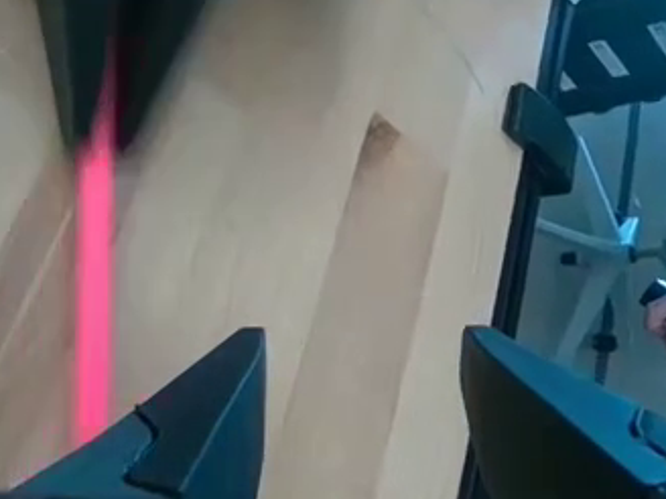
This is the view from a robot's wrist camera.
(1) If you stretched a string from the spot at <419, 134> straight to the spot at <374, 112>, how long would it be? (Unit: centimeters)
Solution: 2.5 cm
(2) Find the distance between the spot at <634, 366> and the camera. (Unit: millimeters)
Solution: 2106 mm
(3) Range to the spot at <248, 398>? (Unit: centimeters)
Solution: 8.6 cm
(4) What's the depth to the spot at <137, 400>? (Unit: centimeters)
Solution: 16.6 cm
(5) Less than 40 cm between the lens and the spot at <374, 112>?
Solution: yep
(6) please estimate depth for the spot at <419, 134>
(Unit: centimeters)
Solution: 25.3 cm
